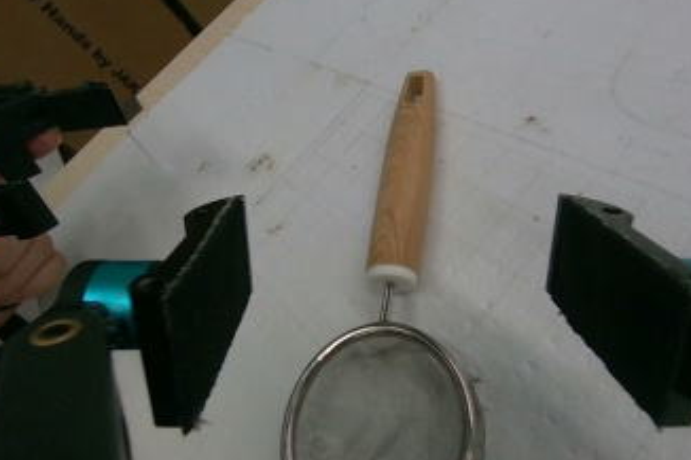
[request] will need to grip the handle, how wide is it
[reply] around 0.9 in
